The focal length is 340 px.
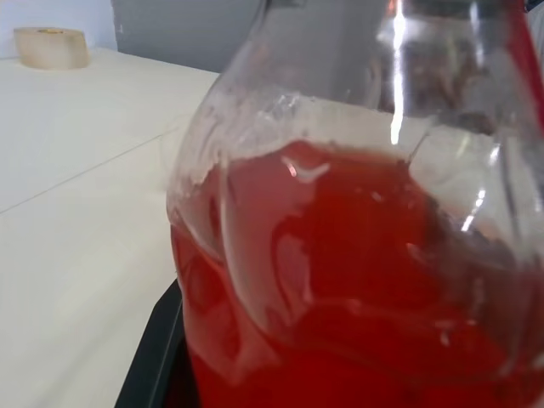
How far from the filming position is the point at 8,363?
160mm

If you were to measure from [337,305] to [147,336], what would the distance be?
6.5 cm

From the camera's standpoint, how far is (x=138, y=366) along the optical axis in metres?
0.061

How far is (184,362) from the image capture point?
6.6 centimetres

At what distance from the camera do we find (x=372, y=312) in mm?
116

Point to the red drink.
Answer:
[340,289]

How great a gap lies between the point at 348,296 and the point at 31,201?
0.263 meters

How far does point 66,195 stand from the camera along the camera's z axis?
27.9 cm

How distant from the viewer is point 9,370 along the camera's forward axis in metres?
0.158

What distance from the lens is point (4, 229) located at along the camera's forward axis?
0.777 feet

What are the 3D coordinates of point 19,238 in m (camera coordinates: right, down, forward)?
(-0.178, 0.024, 0.231)

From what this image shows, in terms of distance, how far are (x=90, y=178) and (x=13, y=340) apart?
0.548ft

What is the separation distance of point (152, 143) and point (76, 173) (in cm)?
9.4

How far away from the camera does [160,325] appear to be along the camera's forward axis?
2.67 inches

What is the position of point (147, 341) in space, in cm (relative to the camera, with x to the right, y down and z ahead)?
(-2.5, 2.7, 6.6)
